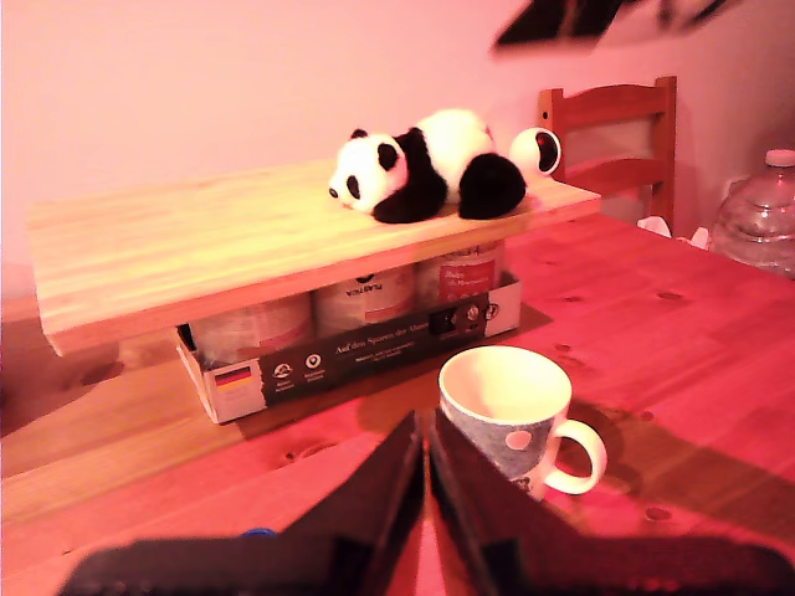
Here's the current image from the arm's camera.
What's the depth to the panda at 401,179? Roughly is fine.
477 mm.
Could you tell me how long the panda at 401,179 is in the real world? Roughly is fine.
154 mm.
